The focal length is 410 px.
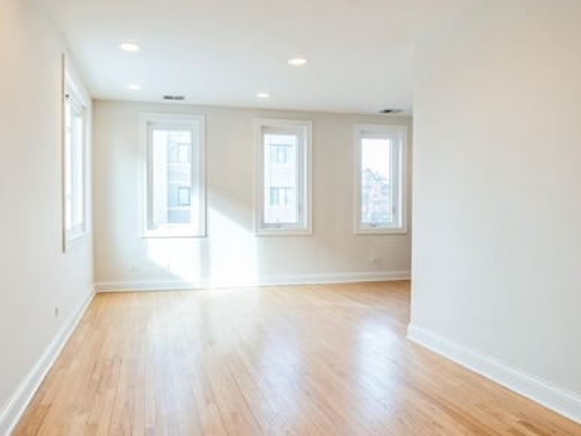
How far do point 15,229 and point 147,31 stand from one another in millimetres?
1851

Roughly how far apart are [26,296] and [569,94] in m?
3.21

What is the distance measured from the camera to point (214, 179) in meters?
5.65

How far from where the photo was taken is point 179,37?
320 cm

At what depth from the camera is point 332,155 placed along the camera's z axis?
20.5ft

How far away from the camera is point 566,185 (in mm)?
2412

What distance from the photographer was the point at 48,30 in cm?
266

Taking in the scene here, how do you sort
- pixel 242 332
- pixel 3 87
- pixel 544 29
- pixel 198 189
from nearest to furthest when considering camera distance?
pixel 3 87 → pixel 544 29 → pixel 242 332 → pixel 198 189

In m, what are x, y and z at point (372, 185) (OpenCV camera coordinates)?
(1.21, -0.52, 6.57)

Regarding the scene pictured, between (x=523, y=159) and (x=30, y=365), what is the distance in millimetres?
3189

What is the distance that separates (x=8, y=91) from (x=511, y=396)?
329 centimetres

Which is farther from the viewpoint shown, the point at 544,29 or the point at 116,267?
the point at 116,267

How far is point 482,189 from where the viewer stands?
2.93 m

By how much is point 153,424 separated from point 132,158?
3.89 meters

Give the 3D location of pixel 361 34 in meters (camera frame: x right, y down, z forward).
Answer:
(0.55, -1.47, 3.32)

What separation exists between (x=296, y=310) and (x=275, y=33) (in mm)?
2855

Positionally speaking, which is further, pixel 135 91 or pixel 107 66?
pixel 135 91

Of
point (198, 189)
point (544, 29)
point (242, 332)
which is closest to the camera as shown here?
point (544, 29)

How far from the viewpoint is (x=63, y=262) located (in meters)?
3.27

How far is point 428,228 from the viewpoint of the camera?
3423 mm

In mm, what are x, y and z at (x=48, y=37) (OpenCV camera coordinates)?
(-1712, -1270, 2671)

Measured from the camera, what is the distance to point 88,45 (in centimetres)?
325
